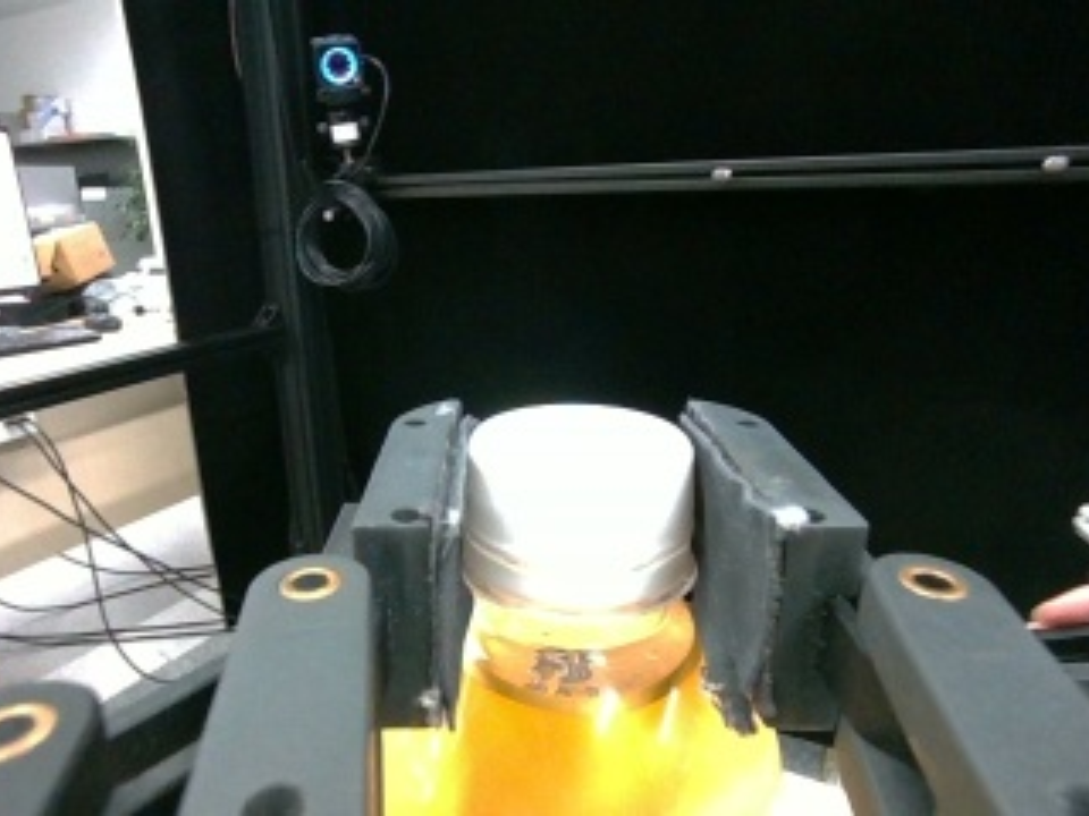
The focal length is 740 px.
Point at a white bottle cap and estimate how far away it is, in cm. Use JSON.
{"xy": [580, 467], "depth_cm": 8.0}
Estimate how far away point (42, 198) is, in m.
3.82
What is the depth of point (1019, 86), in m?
0.84
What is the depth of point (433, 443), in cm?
8.9
